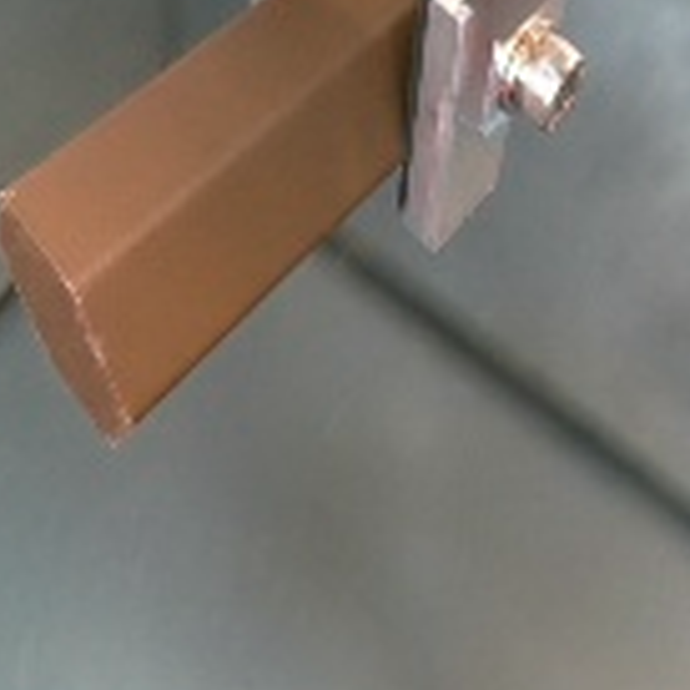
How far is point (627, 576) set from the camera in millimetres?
296

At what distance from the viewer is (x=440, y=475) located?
30.7 centimetres

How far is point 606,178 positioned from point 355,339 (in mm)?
109

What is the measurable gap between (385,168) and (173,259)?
1.77 inches

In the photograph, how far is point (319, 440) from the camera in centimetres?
30.9

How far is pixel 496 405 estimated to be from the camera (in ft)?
1.052

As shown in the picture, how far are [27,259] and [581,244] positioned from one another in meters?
0.237

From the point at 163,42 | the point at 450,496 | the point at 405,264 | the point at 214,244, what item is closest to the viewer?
the point at 214,244

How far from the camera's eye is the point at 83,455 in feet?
0.981

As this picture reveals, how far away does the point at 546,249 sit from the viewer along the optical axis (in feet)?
1.012

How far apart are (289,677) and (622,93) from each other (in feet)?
0.652

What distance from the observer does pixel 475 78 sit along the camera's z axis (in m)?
0.122

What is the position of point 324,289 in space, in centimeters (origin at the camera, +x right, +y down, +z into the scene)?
(-0.9, -1.8, 33.7)

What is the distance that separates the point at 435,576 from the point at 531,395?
72 mm

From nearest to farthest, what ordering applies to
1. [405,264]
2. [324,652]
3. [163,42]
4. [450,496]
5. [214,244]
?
1. [214,244]
2. [324,652]
3. [450,496]
4. [405,264]
5. [163,42]

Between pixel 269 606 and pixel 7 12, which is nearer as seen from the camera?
pixel 269 606

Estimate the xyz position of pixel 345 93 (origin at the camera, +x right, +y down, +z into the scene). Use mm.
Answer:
(0, -31, 127)

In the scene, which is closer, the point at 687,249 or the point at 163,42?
the point at 687,249

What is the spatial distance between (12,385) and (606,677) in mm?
236

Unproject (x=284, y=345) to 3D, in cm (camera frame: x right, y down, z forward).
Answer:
(-2.5, 0.0, 32.5)

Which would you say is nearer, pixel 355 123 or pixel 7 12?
pixel 355 123

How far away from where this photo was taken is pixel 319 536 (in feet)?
0.964

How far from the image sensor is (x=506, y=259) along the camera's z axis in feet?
1.031
